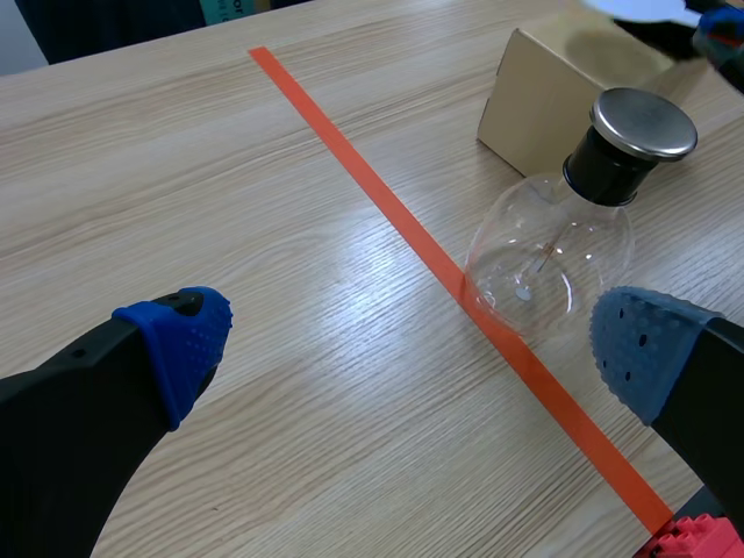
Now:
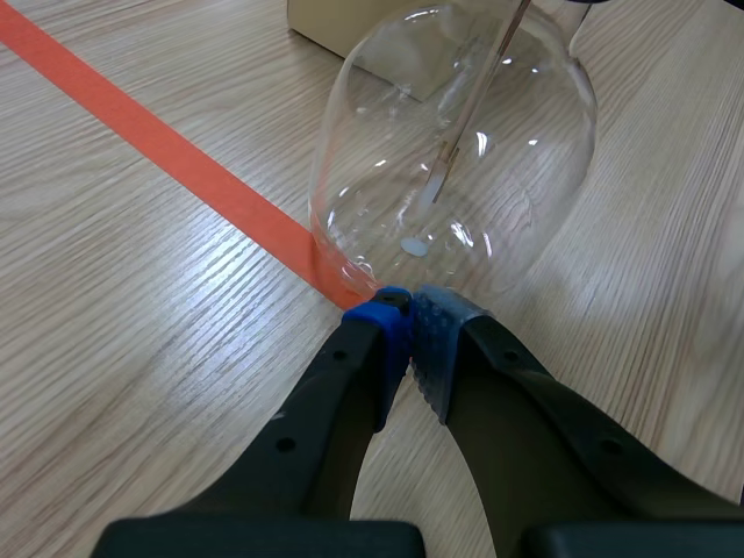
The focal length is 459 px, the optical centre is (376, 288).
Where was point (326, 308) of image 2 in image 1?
[462, 317]
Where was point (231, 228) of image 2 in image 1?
[421, 263]
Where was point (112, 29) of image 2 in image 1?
[373, 132]
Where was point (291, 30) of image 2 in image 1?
[477, 139]
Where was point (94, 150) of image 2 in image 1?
[357, 207]
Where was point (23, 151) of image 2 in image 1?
[324, 203]
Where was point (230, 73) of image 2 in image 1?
[435, 167]
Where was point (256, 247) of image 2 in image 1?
[432, 276]
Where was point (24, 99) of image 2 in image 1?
[327, 173]
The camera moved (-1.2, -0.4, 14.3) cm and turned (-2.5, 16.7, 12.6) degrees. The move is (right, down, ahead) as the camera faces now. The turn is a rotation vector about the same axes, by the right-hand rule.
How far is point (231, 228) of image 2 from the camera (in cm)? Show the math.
In image 1: (421, 263)
Lens distortion: small
Without the rotation = (421, 263) rotated by (2.5, -16.7, -12.6) degrees = (278, 248)
Disparity in x = 278 − 231 = 47 px
Pixels from centre = 278 − 376 = -98 px
Depth = (focal length × move right − pixels from centre × move ahead) / disparity = (459 × (-1.2) − (-98) × 14.3) / 47 = (-550.8 − (-1401.4)) / 47 = 850.6 / 47 = 18.1 cm
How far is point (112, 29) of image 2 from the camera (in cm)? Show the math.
In image 1: (373, 132)
Lens distortion: small
Without the rotation = (373, 132) rotated by (2.5, -16.7, -12.6) degrees = (195, 120)
Disparity in y = 120 − 29 = 91 px
Pixels from centre = 120 − 288 = -168 px
Depth = (focal length × move down − pixels from centre × move ahead) / disparity = (459 × (-0.4) − (-168) × 14.3) / 91 = (-183.6 − (-2402.4)) / 91 = 2218.8 / 91 = 24.4 cm
